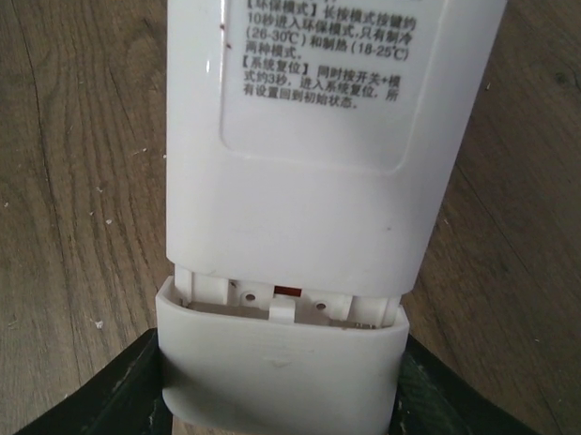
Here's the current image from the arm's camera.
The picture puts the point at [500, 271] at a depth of 25.7 cm.
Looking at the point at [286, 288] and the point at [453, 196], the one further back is the point at [453, 196].
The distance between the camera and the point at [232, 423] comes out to 8.1 cm.
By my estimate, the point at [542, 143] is 29.7 cm from the camera.
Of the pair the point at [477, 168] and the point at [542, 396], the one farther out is the point at [477, 168].
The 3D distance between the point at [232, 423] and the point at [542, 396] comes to 23.6 cm.
